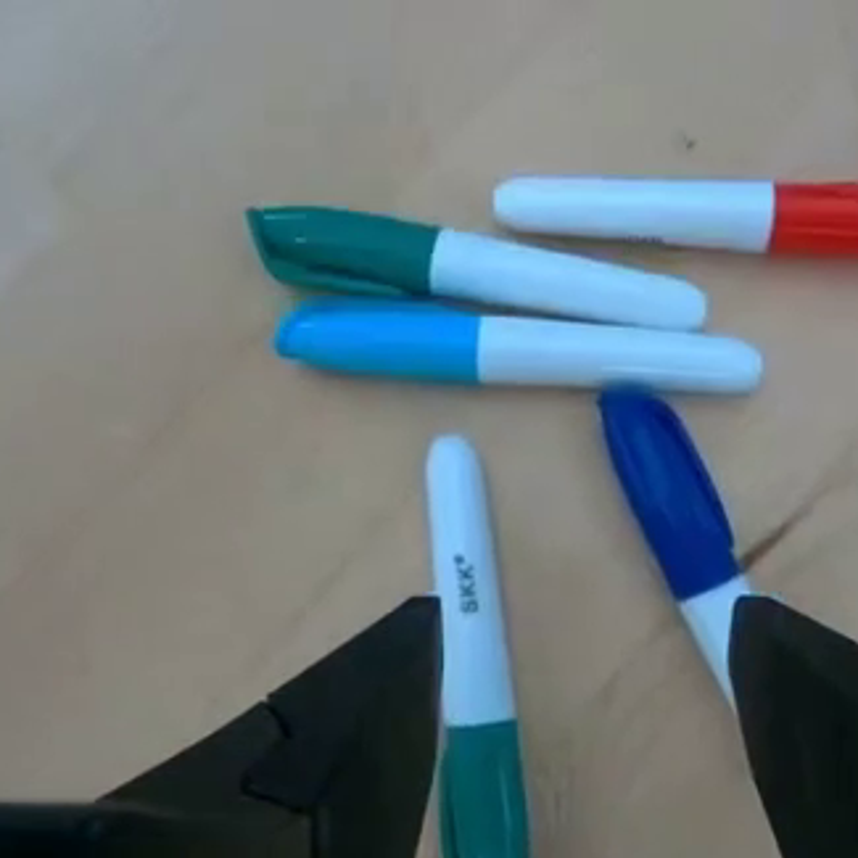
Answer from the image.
<question>Along the horizontal axis, is the end effector left of the green-capped marker at 331,249?
a) No
b) Yes</question>
<answer>a</answer>
<question>Measured from the camera's view, what's the offset of the green-capped marker at 331,249 from the light-blue-capped marker at 349,333 in left/right, up/down and forward/back?</question>
<answer>Left by 0.2 inches; up by 0.6 inches; forward by 0.1 inches</answer>
